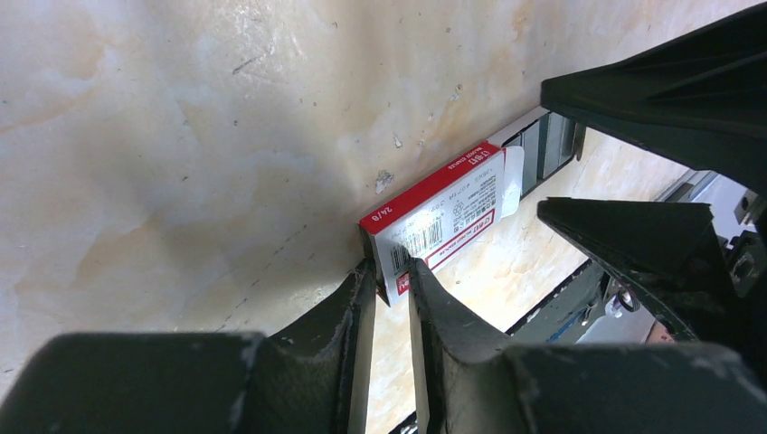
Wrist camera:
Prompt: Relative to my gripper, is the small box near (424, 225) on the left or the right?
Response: right

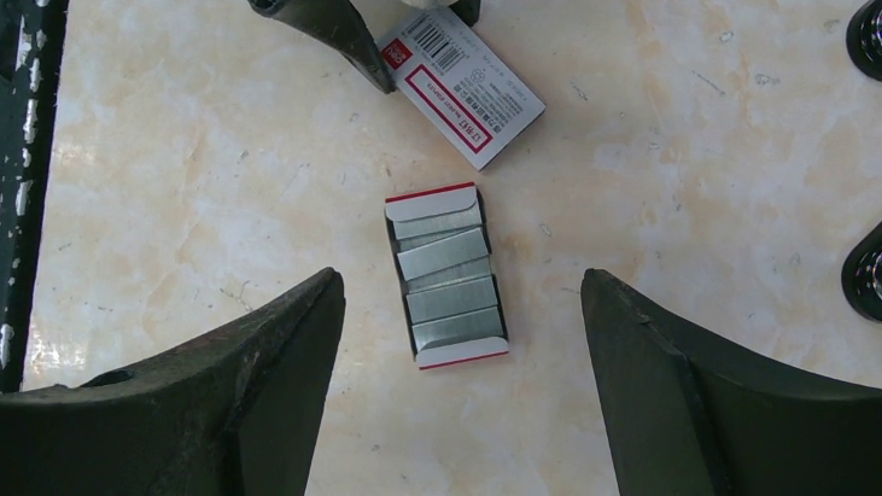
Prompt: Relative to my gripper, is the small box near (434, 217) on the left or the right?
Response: left

